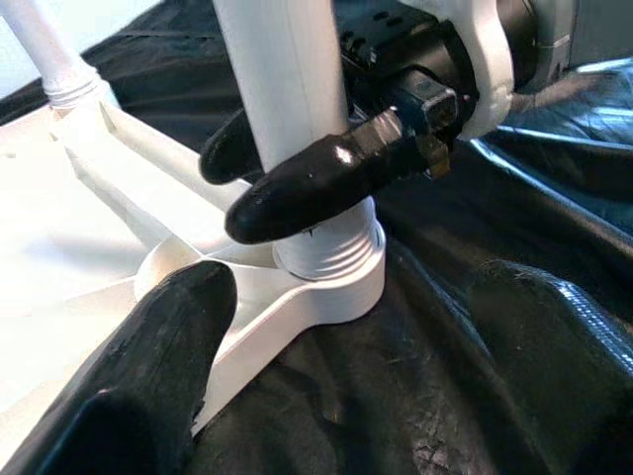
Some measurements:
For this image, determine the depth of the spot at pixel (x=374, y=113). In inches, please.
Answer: About 5.7in
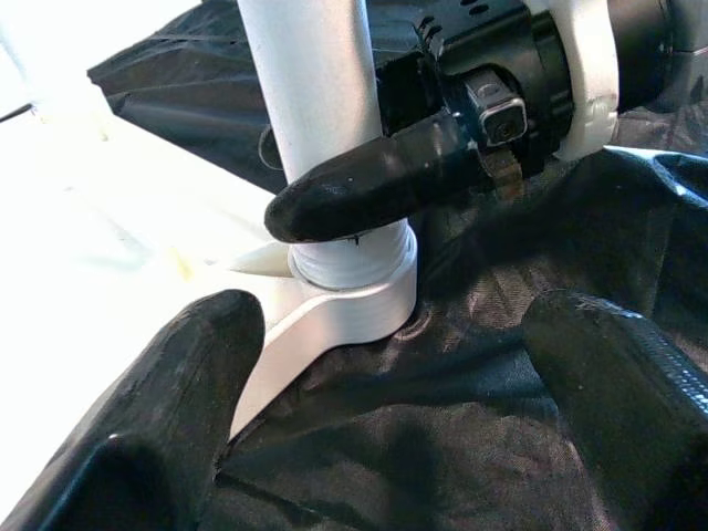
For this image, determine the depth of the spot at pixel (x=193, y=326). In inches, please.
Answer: About 3.0in
